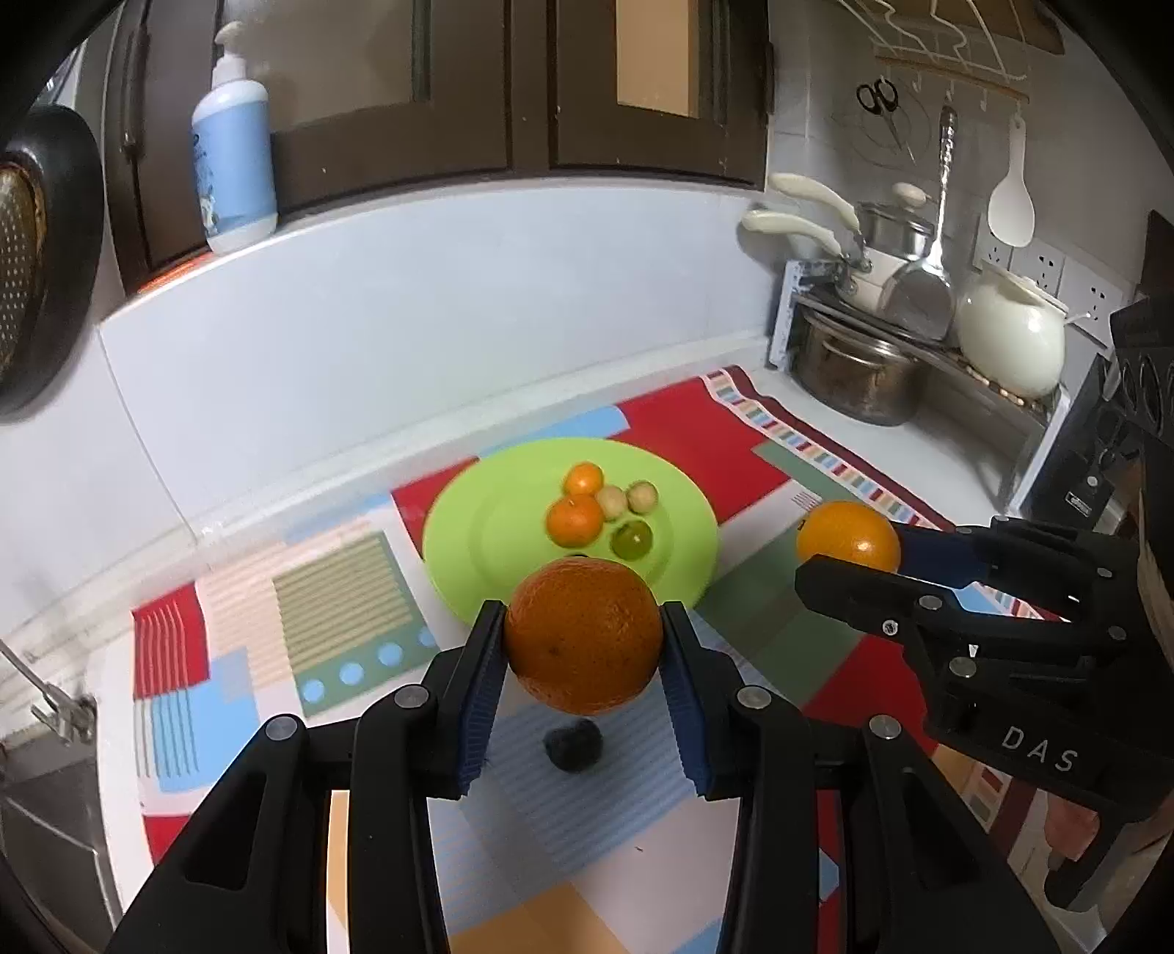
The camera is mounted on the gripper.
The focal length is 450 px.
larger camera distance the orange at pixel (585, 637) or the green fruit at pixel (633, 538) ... The green fruit
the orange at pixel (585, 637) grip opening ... 37 millimeters
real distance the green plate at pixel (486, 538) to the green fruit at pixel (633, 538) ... 111 millimeters
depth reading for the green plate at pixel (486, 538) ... 337 millimeters
